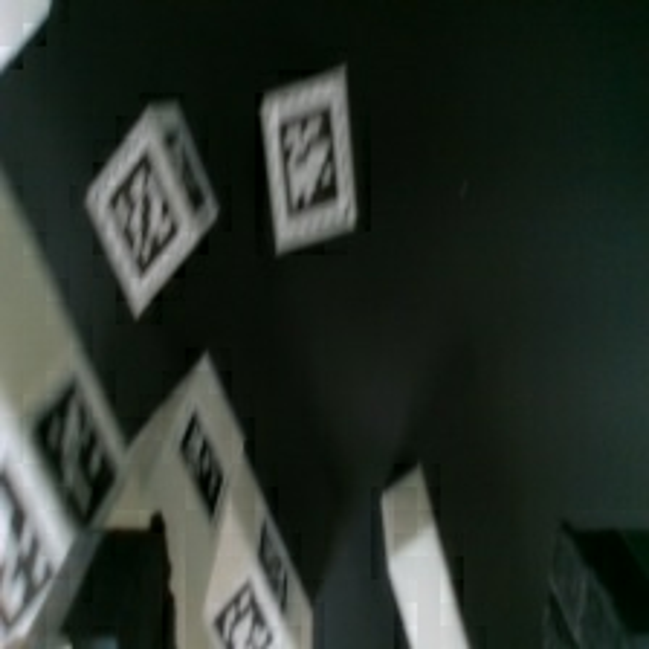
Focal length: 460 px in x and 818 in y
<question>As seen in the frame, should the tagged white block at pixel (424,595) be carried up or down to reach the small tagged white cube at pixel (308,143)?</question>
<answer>Up</answer>
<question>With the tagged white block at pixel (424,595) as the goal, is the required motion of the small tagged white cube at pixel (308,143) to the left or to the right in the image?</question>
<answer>Right</answer>
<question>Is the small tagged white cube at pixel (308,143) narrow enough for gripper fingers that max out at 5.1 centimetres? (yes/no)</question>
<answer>Yes</answer>
